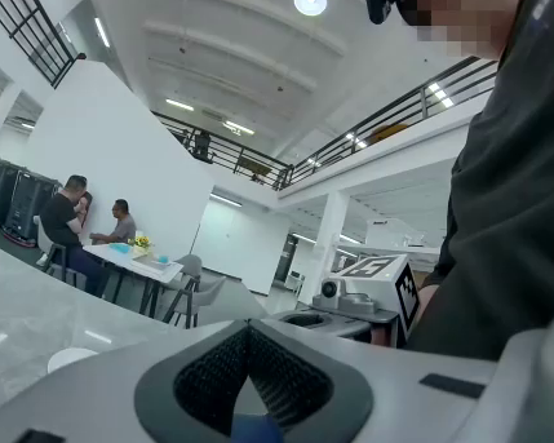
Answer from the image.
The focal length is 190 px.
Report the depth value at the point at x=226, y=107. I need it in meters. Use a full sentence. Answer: Seen from the camera, the point at x=226, y=107 lies at a depth of 5.44 m.
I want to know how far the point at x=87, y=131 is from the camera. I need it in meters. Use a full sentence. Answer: Seen from the camera, the point at x=87, y=131 lies at a depth of 2.32 m.
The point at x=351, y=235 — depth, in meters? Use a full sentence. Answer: Seen from the camera, the point at x=351, y=235 lies at a depth of 5.08 m.
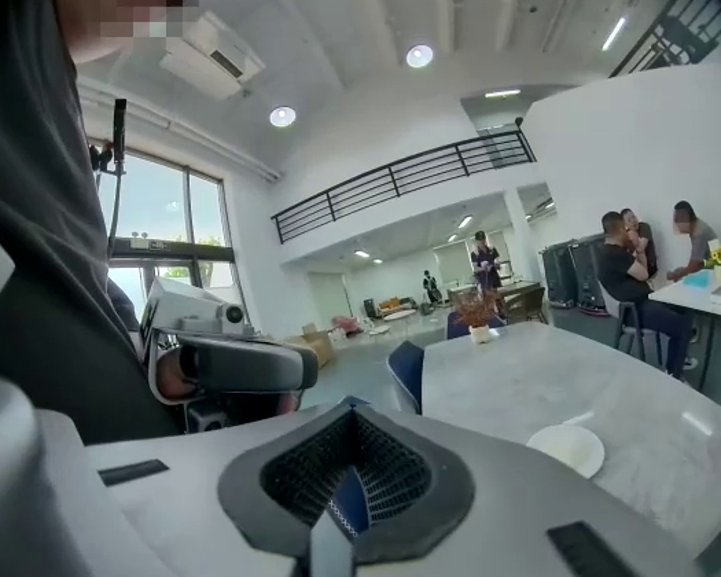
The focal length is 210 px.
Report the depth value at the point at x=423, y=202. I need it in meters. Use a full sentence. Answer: Seen from the camera, the point at x=423, y=202 lies at a depth of 4.13 m.
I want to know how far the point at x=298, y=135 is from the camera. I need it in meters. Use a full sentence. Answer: Seen from the camera, the point at x=298, y=135 lies at a depth of 4.50 m.
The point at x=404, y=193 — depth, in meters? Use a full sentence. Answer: Seen from the camera, the point at x=404, y=193 lies at a depth of 4.23 m.
